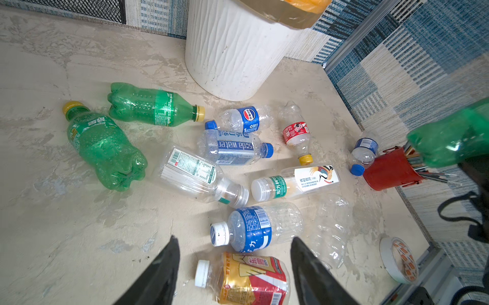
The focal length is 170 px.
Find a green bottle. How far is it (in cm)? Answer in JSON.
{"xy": [97, 138], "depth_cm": 23.5}
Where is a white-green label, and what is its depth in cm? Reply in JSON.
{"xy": [192, 165], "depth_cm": 26.5}
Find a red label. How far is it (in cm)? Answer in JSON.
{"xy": [298, 128], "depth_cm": 41.7}
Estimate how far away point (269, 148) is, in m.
0.37
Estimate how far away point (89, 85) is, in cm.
32.0
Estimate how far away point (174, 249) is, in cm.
8.5
